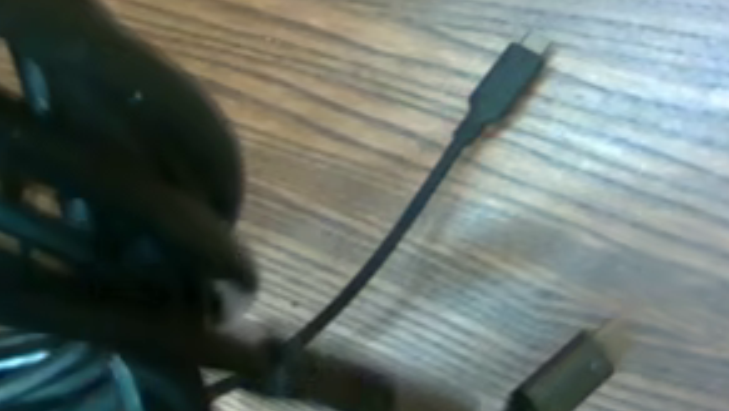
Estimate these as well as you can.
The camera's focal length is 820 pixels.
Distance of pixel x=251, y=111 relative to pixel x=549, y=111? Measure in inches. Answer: 4.1 inches
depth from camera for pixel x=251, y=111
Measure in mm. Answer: 298 millimeters
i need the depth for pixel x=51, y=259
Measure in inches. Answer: 3.1 inches
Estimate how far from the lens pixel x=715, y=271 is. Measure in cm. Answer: 25.9 centimeters
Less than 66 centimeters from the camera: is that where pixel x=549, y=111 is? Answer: Yes
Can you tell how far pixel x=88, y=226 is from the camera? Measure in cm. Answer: 7.9 centimeters
